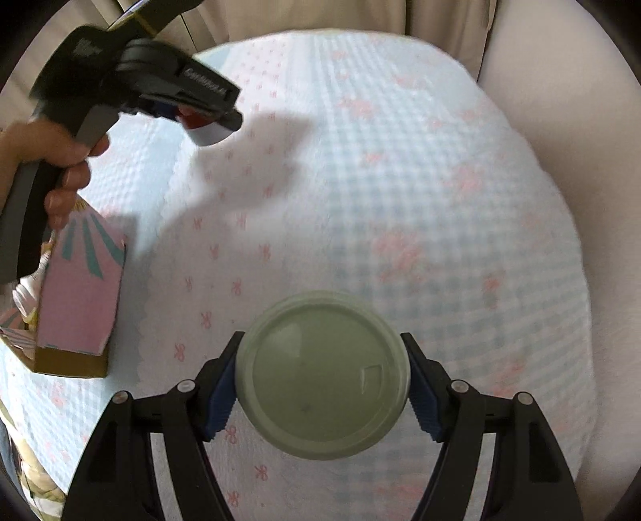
How far away does the surface at column 383, row 215 sit from the point where this was shot?
The depth is 19.4 centimeters.
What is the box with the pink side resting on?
It is resting on the patterned quilted cloth.
Say the depth of the surface at column 397, row 299.
Estimated at 17.1 centimeters.
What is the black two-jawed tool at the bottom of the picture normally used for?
It is normally used for gripping and picking up objects.
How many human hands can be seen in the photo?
One hand
Say the depth of the pale green plastic lid at column 323, row 375.
8.4 centimeters, roughly.
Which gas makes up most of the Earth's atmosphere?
Nitrogen
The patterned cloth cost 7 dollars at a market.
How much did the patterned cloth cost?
The patterned cloth cost 7 dollars.
